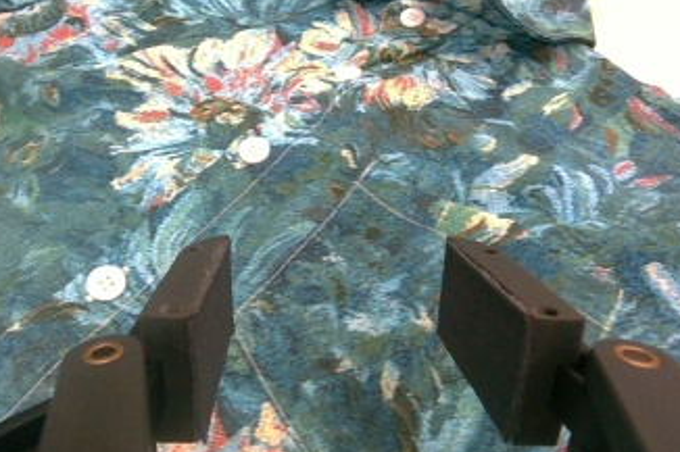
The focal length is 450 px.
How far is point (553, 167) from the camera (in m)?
0.177
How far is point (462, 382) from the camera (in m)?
0.143
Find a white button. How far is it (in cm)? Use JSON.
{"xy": [107, 282], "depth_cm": 15.8}
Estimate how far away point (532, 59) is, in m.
0.222
